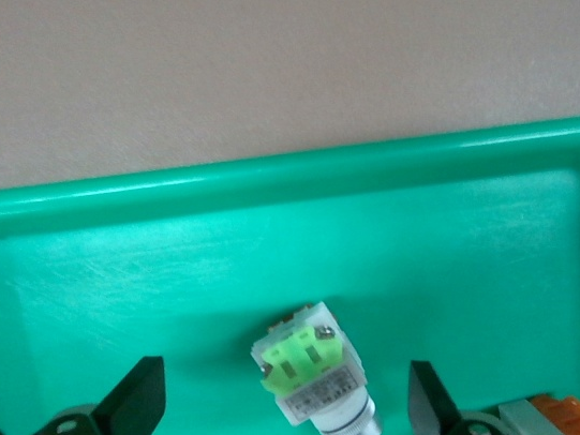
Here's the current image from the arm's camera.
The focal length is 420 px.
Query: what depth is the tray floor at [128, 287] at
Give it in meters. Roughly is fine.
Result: 0.20 m
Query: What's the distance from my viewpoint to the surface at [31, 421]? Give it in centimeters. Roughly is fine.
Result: 20 cm
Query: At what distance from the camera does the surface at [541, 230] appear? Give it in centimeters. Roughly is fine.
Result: 19 cm
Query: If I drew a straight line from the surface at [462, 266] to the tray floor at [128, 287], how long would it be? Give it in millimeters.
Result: 157 mm
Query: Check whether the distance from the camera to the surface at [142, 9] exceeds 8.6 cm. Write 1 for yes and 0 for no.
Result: 1
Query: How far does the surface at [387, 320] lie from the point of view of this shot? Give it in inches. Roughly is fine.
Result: 8 in
